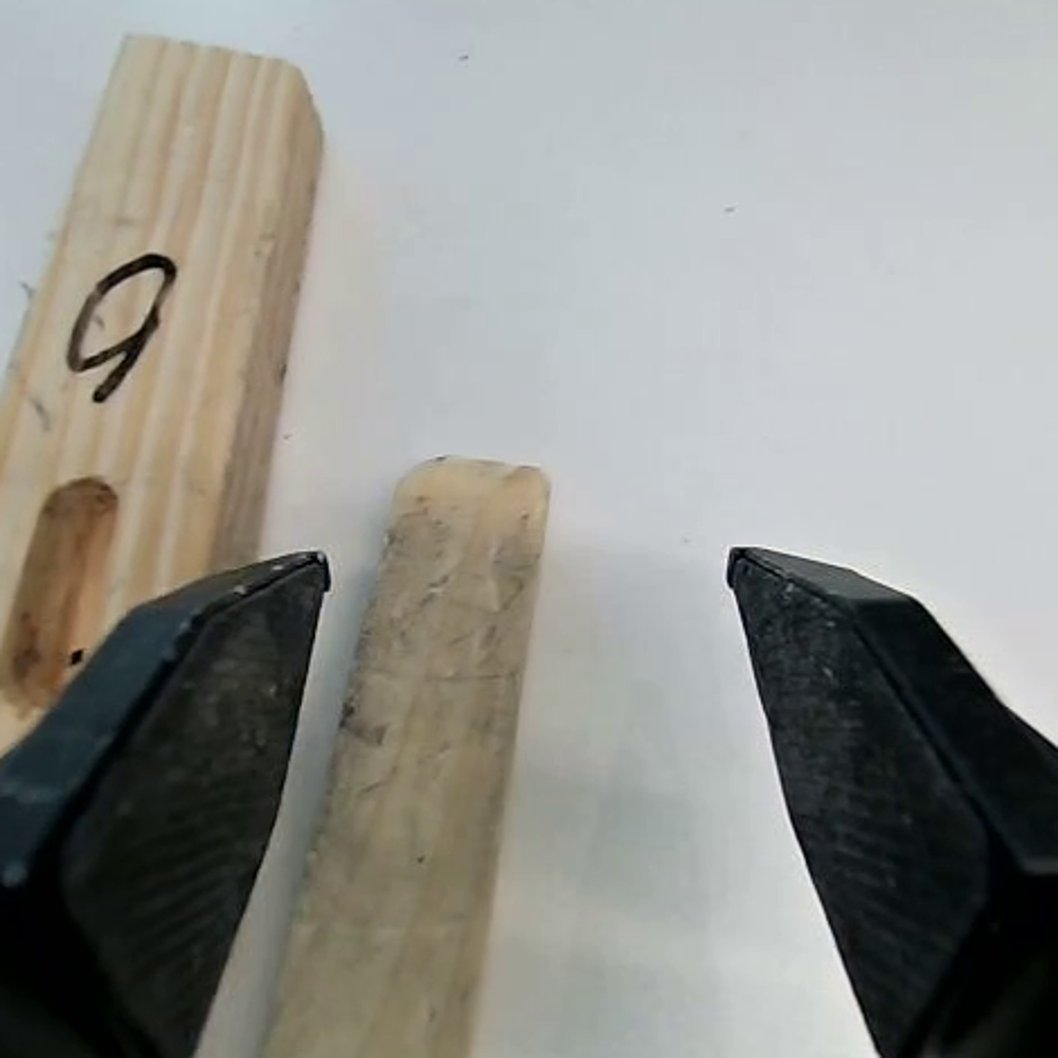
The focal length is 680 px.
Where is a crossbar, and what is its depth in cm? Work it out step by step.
Pixel: (435, 739)
Edge pixels: (334, 755), (507, 785)
Size in pixels = √((507 − 334)² + (785 − 755)²) = 176 px
True size ≈ 2.6 cm
Distance from the camera = focal length × true size / size in pixels = 680 × 2.6 / 176 = 10.0 cm
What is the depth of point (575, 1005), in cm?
10.1
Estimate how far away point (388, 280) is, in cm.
14.8
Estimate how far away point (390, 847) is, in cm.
9.7
